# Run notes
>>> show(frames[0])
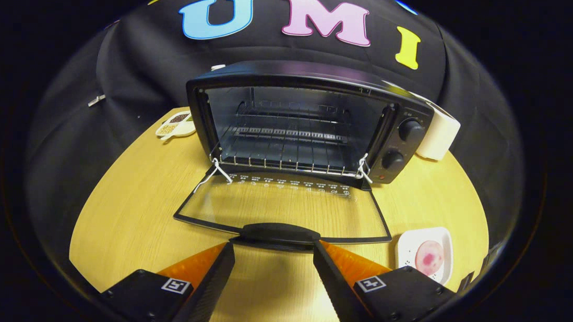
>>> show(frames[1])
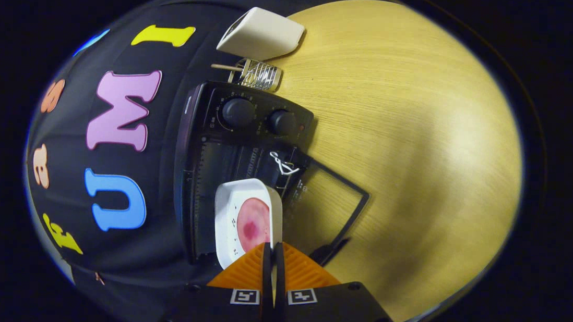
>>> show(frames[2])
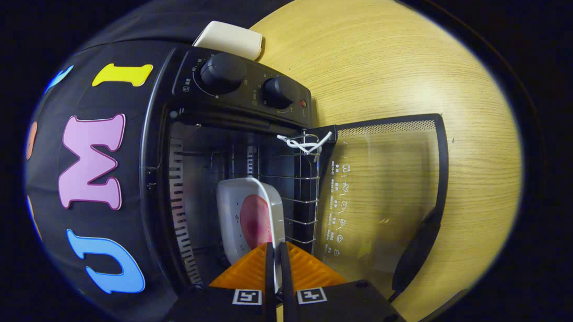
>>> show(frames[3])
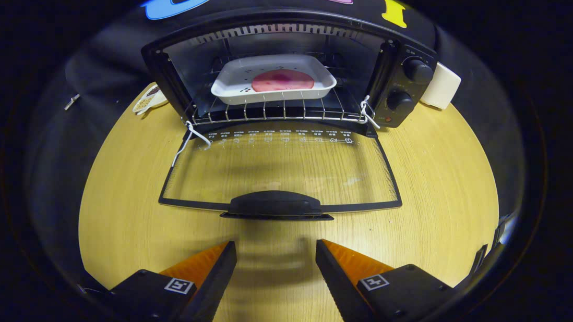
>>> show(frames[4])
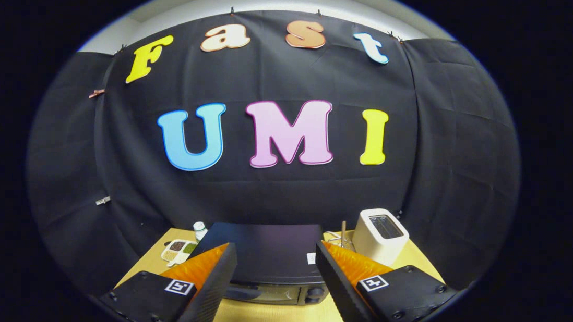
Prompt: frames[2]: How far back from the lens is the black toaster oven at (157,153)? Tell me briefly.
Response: About 8.7 centimetres.

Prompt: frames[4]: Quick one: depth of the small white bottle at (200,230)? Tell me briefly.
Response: 49.2 centimetres.

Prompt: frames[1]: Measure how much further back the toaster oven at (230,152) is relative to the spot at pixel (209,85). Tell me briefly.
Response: By about 5.8 centimetres.

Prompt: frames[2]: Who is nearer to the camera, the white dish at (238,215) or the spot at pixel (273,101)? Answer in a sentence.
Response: The spot at pixel (273,101) is closest.

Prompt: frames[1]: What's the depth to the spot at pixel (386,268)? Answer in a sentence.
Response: It's roughly 16.3 centimetres from the lens.

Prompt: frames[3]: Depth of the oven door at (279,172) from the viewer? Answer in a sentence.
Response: The camera is 21.6 centimetres from the oven door at (279,172).

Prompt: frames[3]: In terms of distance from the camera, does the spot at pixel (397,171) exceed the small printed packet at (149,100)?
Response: No

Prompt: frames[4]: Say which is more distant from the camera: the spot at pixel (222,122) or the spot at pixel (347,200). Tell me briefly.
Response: The spot at pixel (347,200).

